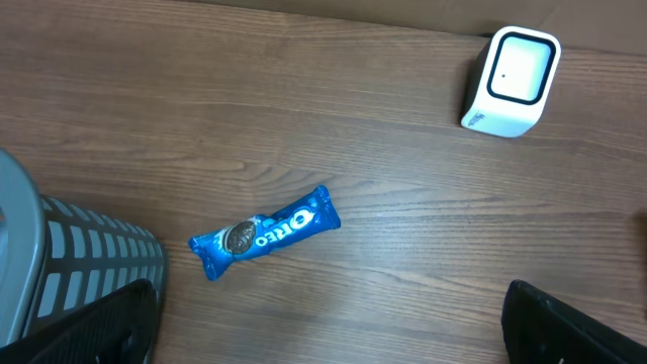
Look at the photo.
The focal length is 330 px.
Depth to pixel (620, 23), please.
approximately 45.3 centimetres
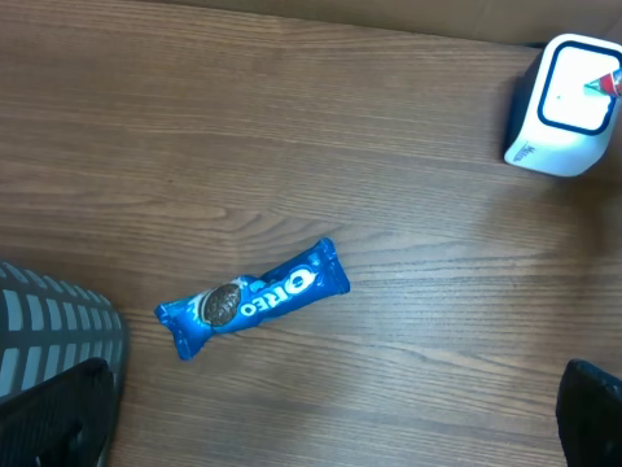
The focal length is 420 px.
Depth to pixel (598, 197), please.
approximately 46.3 centimetres
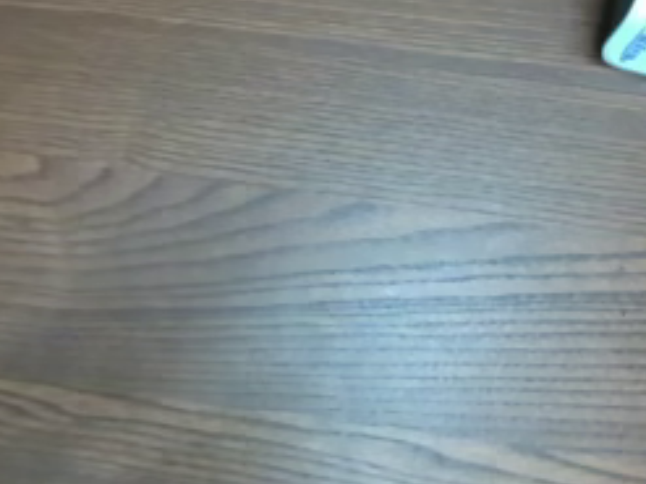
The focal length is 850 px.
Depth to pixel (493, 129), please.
approximately 48.5 centimetres
